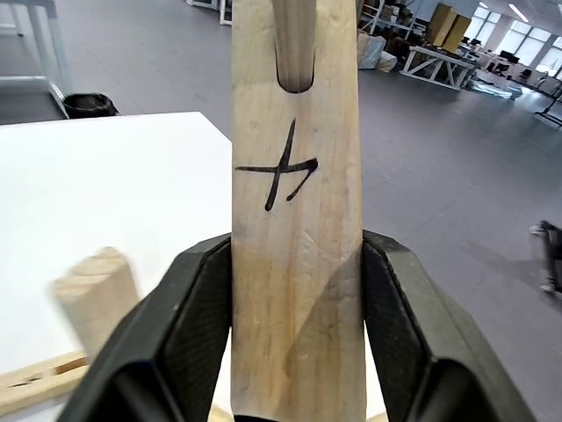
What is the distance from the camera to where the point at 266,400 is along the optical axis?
8.2 centimetres

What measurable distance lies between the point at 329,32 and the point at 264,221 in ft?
0.202

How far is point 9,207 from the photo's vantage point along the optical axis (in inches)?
16.48

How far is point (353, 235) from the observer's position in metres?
0.081

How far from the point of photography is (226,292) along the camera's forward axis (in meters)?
0.084

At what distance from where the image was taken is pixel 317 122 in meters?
0.083

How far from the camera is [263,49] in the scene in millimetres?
85

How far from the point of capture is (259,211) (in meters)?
0.084

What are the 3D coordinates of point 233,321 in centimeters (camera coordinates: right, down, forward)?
(-1.9, 3.1, 8.6)

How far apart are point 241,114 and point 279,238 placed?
4.2 cm

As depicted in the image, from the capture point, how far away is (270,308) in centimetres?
8.3

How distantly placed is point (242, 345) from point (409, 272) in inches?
2.17

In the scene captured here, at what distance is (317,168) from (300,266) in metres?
0.031

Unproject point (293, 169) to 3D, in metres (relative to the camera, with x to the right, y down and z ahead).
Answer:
(0.001, -0.017, 0.083)

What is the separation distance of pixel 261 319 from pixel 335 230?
36 mm

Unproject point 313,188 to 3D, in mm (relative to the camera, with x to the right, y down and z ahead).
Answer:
(7, -11, 82)

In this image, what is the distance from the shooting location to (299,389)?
8.1 centimetres
